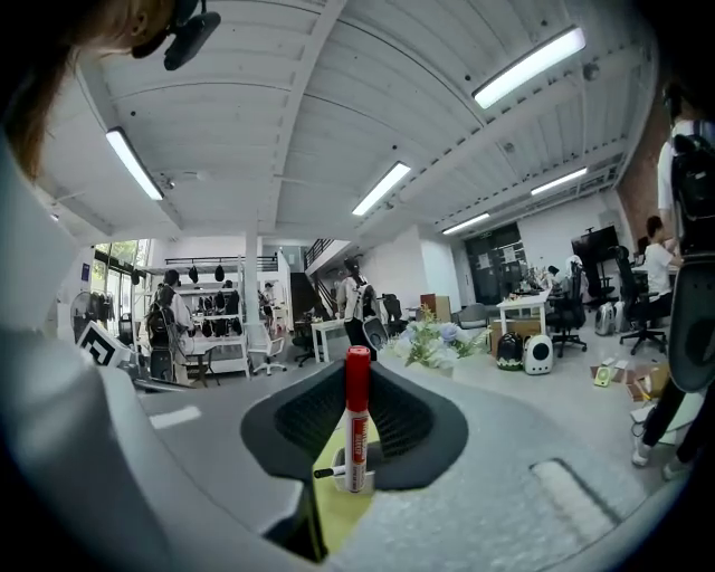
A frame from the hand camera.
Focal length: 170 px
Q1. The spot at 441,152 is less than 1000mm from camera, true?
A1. no

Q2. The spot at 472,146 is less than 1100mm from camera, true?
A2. no

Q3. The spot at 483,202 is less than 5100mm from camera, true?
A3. yes

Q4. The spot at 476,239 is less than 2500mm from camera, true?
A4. no

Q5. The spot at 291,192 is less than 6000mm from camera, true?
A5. yes

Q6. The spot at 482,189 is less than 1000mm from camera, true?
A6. no

